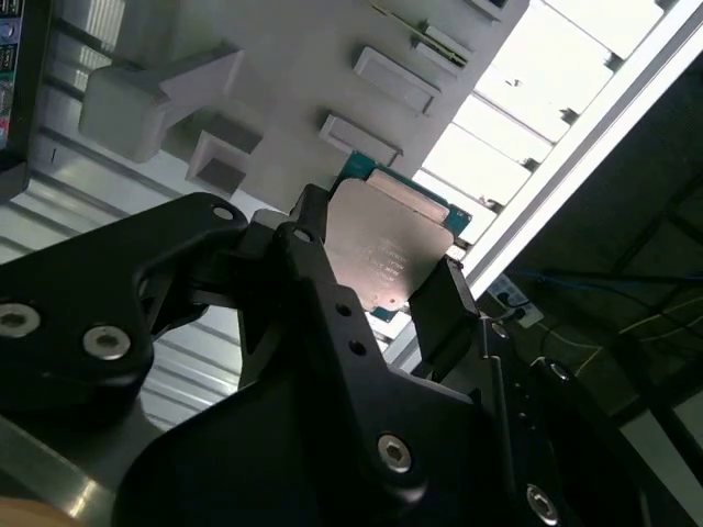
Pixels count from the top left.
The 3D distance between pixel (664, 377) and pixel (185, 98) comes to 181.4 centimeters.
In this image, the depth of pixel (252, 374) is roughly 9.5 centimeters.
Comparing how far pixel (336, 34) and pixel (185, 98) are from the camera, the nearer is pixel (185, 98).
Seen from the camera, pixel (611, 63) lies at a depth of 27.9 centimeters.
The photo places pixel (540, 271) at a depth of 128.4 centimeters.
From the viewpoint of this photo, pixel (203, 45) is 28.0 centimeters away.
Looking through the camera, pixel (664, 377) is about 150.3 centimeters away.
